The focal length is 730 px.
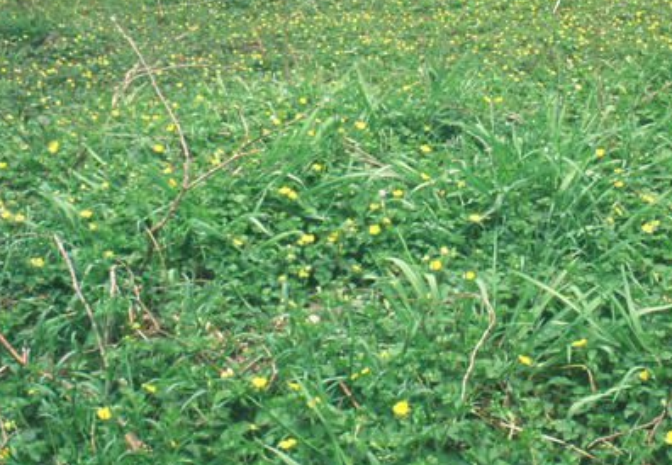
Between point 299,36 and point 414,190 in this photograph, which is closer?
point 414,190

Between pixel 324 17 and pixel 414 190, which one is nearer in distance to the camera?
pixel 414 190

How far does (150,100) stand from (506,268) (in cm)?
293

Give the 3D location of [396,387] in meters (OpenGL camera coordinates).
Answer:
(0.18, -0.45, -2.16)

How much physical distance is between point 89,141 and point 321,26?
333 cm

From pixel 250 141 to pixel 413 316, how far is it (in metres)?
1.29

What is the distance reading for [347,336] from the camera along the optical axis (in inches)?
94.7

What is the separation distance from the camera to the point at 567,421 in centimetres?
201

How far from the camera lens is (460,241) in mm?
2864

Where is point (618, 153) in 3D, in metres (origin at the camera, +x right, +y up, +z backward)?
(1.35, 0.37, -3.33)

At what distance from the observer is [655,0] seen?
6737 mm

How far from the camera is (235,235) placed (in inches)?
116

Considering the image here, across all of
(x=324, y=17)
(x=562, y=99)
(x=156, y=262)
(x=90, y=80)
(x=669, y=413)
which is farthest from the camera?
(x=324, y=17)

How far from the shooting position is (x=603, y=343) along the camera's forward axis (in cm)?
224

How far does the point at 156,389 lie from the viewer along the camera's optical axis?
7.41 feet

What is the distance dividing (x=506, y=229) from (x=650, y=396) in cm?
102

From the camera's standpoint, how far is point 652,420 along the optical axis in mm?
1961

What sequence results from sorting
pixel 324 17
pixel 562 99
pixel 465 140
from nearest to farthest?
1. pixel 465 140
2. pixel 562 99
3. pixel 324 17

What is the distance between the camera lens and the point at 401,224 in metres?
2.97

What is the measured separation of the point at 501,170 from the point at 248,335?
4.36 ft

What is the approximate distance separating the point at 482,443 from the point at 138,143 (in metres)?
2.54

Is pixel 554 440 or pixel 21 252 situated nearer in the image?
pixel 554 440

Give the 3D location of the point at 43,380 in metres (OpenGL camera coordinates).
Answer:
(-0.87, -0.44, -2.38)
